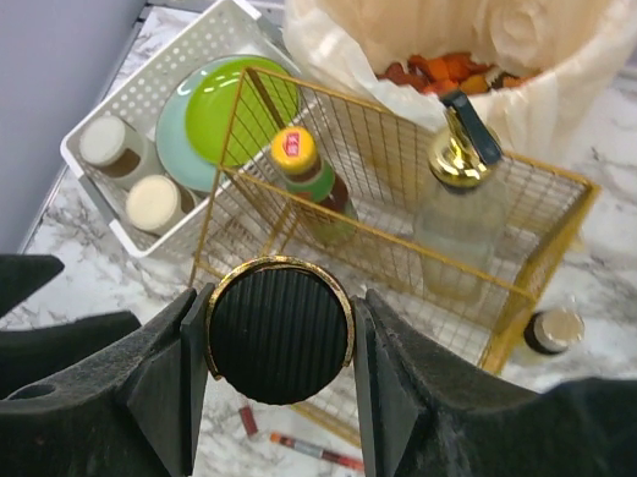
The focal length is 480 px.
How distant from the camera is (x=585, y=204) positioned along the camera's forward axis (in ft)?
0.933

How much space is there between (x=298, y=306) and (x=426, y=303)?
0.408 m

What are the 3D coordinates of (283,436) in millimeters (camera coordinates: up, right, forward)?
(-209, -38, 507)

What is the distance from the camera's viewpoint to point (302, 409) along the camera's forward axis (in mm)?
494

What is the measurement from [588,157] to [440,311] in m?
0.232

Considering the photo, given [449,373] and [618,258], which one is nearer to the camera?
[449,373]

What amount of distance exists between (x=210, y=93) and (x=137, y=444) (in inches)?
23.80

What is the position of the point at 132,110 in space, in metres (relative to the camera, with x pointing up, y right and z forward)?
(0.169, -0.245, 0.623)

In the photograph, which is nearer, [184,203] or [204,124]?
[184,203]

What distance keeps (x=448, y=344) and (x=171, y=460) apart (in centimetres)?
44.2

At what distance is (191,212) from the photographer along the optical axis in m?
0.549

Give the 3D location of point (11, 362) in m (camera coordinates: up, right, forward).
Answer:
(-0.055, -0.137, 0.208)

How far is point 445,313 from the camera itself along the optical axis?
0.510 meters

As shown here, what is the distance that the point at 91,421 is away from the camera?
6.0cm

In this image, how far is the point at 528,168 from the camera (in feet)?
0.987

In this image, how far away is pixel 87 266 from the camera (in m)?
0.625

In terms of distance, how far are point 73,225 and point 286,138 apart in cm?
44.0

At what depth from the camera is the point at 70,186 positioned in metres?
0.668

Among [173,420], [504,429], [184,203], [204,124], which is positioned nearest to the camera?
[504,429]

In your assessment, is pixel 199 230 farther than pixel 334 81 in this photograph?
Yes

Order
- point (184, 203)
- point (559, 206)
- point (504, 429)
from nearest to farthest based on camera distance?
1. point (504, 429)
2. point (559, 206)
3. point (184, 203)

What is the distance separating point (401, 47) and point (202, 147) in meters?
0.272

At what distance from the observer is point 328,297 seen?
13.1 cm
